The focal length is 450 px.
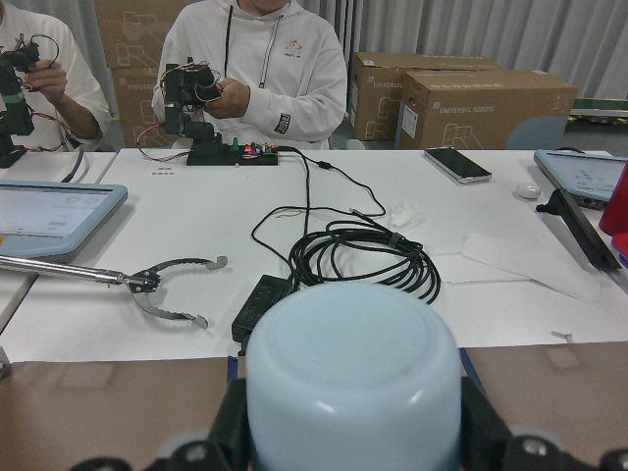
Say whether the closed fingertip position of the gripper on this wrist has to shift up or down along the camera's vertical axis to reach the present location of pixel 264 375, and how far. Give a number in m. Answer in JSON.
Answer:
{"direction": "up", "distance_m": 0.024}

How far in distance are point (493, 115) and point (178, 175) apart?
6.782 ft

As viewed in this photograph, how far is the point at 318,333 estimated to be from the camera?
12.2 centimetres

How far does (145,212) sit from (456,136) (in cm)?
208.0

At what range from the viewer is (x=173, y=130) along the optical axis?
0.967 m

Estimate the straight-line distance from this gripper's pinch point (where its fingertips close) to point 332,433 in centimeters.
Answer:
6.0

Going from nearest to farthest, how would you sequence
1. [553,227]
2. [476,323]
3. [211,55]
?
[476,323] < [553,227] < [211,55]

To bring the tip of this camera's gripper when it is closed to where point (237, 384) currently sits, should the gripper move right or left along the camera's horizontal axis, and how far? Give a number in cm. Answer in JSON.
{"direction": "left", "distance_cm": 3.7}

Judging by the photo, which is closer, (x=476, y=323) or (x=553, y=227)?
(x=476, y=323)

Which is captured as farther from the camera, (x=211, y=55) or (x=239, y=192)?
(x=211, y=55)

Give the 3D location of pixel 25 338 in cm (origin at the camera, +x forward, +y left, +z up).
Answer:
(56.2, 36.6, -13.1)

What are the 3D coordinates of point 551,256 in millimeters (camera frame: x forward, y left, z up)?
(755, -387, -39)

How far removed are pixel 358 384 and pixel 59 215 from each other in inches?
30.13

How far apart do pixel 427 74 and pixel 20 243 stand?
94.91 inches

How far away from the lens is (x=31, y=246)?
2.169ft

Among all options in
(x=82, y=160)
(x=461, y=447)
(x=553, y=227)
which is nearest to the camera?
(x=461, y=447)

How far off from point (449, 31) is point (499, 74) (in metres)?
0.550

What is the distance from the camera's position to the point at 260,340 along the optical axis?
122 millimetres

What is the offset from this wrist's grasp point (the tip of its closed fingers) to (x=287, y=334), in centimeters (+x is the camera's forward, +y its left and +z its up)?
(-3.7, 1.9, 3.3)

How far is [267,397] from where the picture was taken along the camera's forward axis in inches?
4.37

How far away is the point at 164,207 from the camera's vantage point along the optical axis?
0.830 metres

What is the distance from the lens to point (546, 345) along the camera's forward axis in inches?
19.18

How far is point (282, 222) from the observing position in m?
0.806

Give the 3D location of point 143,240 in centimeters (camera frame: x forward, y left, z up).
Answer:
(74.2, 28.7, -1.3)

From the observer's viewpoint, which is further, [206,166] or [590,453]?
[206,166]

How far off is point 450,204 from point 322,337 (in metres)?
0.806

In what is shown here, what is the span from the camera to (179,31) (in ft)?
4.176
